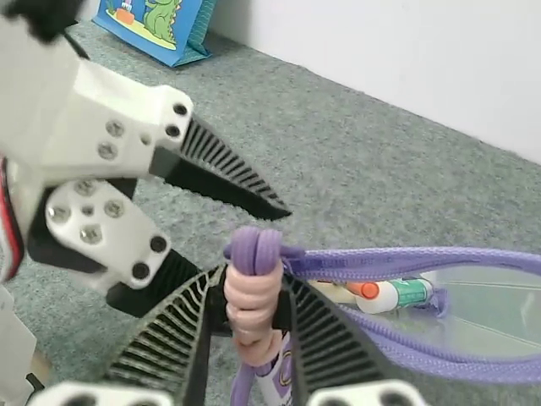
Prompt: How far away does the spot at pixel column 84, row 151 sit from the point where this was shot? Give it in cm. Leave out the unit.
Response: 11.4

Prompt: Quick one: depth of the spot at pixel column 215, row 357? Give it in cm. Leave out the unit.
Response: 28.0

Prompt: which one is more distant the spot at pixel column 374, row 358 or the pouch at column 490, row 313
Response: pouch at column 490, row 313

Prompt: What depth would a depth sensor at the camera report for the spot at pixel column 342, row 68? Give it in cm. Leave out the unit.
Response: 57.1

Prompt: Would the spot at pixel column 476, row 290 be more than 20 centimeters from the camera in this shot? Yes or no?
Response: Yes

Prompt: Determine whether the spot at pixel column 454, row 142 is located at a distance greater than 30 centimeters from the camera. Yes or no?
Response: Yes

